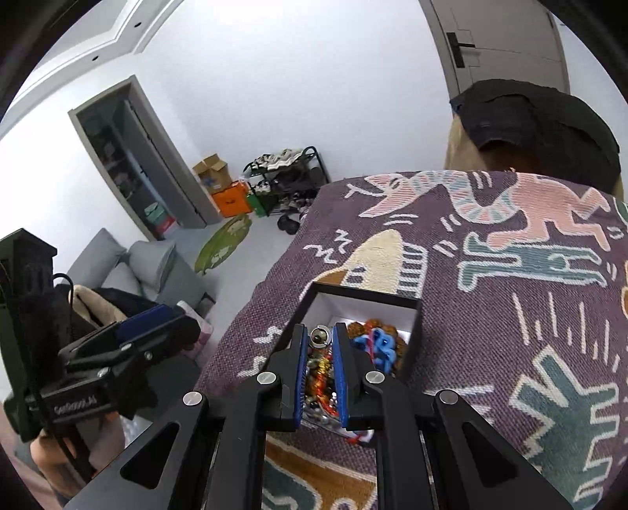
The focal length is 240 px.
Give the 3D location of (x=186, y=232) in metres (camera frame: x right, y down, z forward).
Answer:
(-1.725, -0.502, 2.827)

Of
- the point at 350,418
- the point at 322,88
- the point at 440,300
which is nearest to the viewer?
the point at 350,418

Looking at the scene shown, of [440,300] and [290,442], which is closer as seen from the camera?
[290,442]

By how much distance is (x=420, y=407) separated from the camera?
64mm

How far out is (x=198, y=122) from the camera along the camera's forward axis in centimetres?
178.2

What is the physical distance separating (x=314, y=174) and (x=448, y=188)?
1.534m

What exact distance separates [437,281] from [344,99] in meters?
1.543

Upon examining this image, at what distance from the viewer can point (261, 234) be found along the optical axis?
1.974m

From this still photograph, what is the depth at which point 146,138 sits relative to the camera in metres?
1.792

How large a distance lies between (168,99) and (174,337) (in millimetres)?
2690

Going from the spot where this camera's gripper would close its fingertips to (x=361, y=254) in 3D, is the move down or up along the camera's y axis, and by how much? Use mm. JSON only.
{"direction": "up", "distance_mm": 57}

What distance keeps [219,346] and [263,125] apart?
1.887 metres

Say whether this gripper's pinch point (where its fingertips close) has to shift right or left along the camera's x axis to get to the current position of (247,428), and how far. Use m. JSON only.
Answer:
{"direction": "left", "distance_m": 0.020}

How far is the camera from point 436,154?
134.9 cm

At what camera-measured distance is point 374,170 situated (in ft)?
5.416

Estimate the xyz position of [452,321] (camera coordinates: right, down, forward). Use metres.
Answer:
(0.131, 0.050, 0.207)

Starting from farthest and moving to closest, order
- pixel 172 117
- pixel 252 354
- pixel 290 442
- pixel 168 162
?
pixel 168 162 → pixel 172 117 → pixel 252 354 → pixel 290 442

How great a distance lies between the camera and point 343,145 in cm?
157.5

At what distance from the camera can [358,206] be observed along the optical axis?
0.391 metres

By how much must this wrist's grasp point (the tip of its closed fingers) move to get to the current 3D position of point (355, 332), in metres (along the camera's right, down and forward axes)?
(0.034, 0.021, 0.089)

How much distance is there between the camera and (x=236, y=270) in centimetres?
175.9

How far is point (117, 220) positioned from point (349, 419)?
2.353 m

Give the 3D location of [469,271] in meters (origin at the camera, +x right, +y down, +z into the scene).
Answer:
(0.171, 0.002, 0.234)

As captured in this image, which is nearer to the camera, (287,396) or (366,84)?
(287,396)

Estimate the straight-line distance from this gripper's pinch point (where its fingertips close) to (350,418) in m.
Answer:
0.067

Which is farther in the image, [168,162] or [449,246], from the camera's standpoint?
[168,162]

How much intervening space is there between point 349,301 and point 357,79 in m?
1.549
